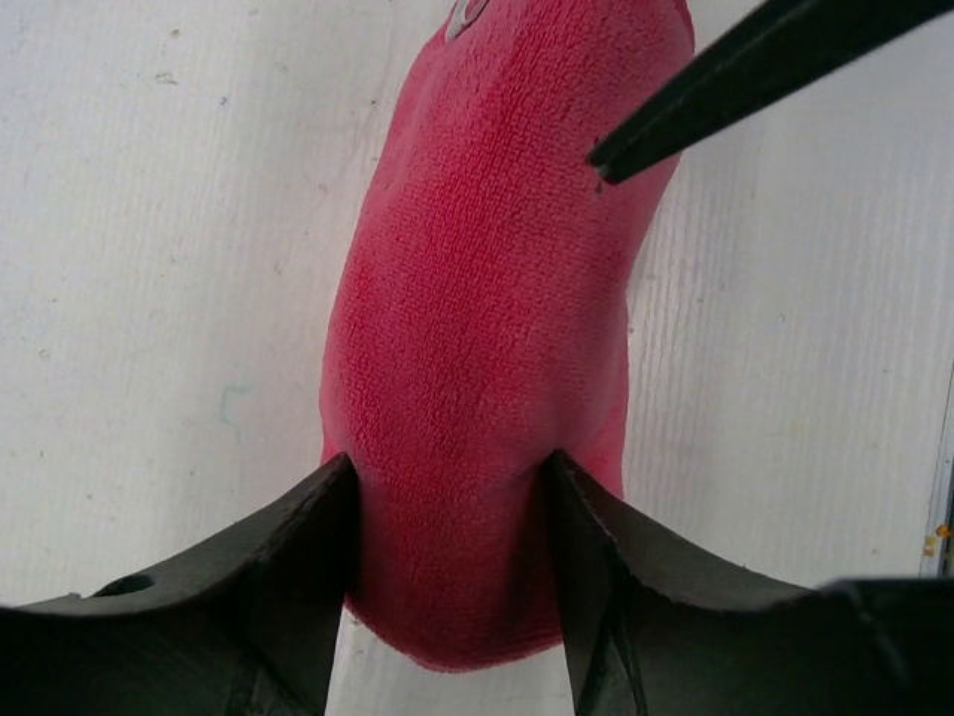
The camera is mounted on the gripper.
(1) If I'm looking through this camera, how far away is the towel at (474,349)?
a) 8 centimetres b) 12 centimetres
Solution: b
